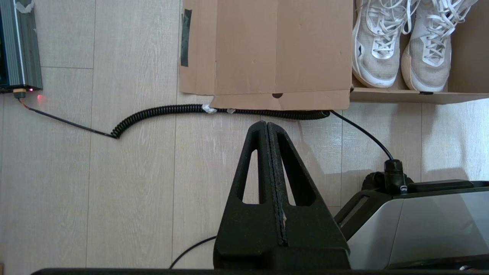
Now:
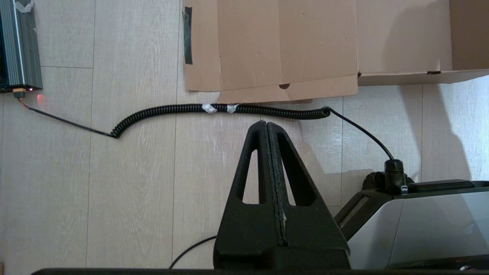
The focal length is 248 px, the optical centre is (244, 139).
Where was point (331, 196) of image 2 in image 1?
[331, 196]
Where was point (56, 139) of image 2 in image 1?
[56, 140]
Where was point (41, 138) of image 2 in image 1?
[41, 138]
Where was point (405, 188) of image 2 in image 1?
[405, 188]
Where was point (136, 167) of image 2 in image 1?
[136, 167]
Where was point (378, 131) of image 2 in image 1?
[377, 131]
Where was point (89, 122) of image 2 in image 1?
[89, 123]
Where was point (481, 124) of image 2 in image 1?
[480, 124]
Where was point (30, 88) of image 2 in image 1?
[30, 88]
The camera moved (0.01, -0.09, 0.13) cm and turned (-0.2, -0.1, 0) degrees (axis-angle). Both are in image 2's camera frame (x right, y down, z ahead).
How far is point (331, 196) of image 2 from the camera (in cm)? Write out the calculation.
Match in image 1: (331, 196)
Lens distortion: small
With the camera's turn undone = (331, 196) rotated by (0.2, 0.1, 0) degrees = (331, 195)
Parallax in y = 195 - 196 = -1 px, too small to triangulate
Depth by eye: about 62.0 cm
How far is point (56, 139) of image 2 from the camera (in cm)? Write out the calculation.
Match in image 1: (56, 140)
Lens distortion: small
With the camera's turn undone = (56, 140) rotated by (0.2, 0.1, 0) degrees = (57, 139)
Parallax in x = 57 - 56 = 1 px, too small to triangulate
Depth by eye: about 61.4 cm
